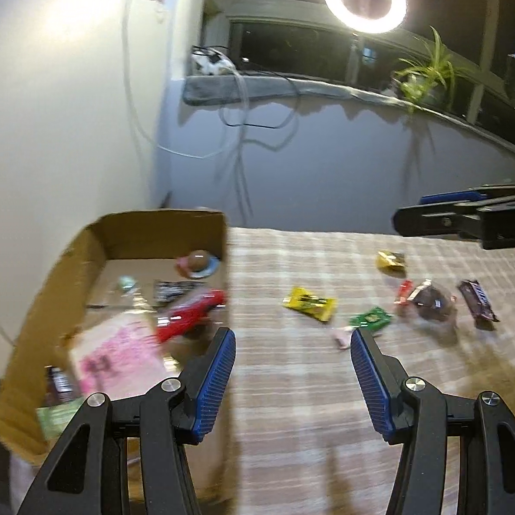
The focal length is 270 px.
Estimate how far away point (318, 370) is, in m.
0.212
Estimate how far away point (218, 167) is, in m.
0.674
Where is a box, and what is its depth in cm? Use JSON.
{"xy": [81, 254], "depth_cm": 21.7}
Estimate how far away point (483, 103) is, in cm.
119.6
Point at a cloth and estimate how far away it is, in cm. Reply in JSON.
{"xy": [298, 393], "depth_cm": 19.3}
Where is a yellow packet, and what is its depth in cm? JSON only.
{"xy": [309, 304], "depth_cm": 25.8}
